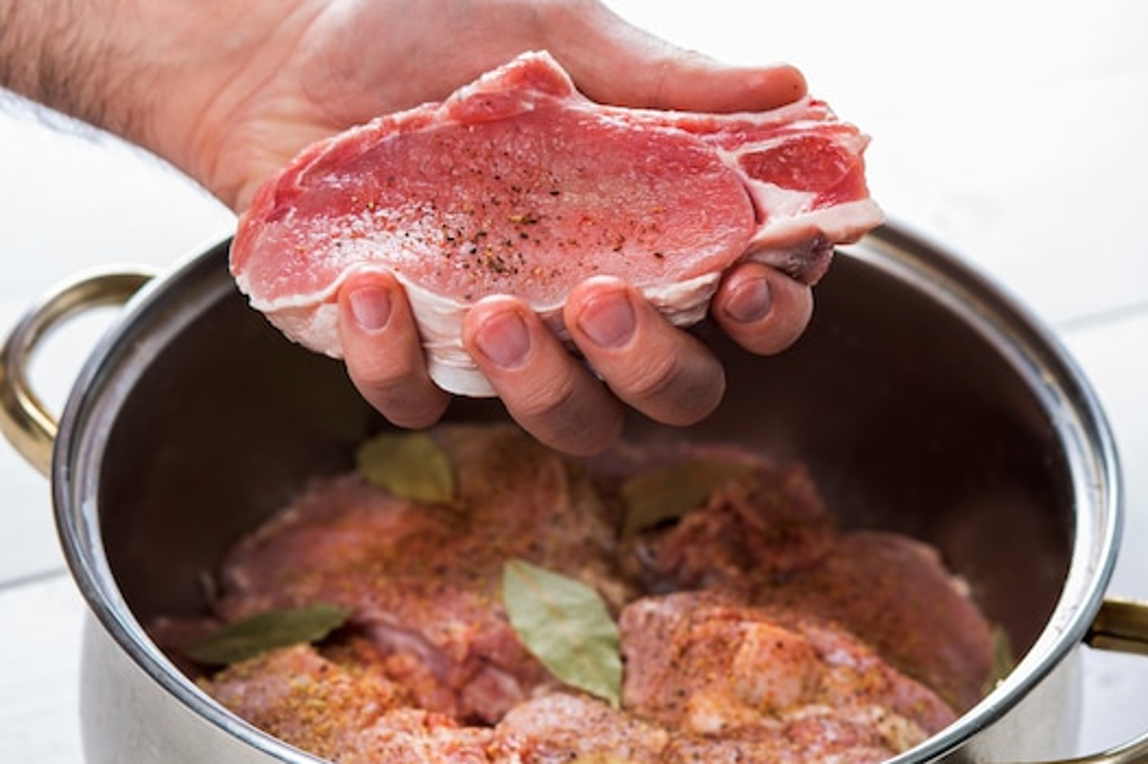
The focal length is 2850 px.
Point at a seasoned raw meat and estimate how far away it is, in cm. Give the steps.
Location: (546, 206)
Opposite edges: (236, 241), (861, 175)
Apparent size = sqrt((861 - 236)^2 + (241 - 175)^2) = 628 px
Actual size: about 15.1 cm
Distance from the camera = focal length * actual size / apparent size = 2850 * 15.1 / 628 = 68.5 cm
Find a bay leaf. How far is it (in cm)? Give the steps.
Location: (267, 634)
Opposite edges: (186, 653), (350, 612)
Apparent size = sqrt((350 - 186)^2 + (653 - 612)^2) = 169 px
Actual size: about 4.4 cm
Distance from the camera = focal length * actual size / apparent size = 2850 * 4.4 / 169 = 74.2 cm
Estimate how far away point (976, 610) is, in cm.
77.6
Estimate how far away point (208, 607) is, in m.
0.78
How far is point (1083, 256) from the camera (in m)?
0.96
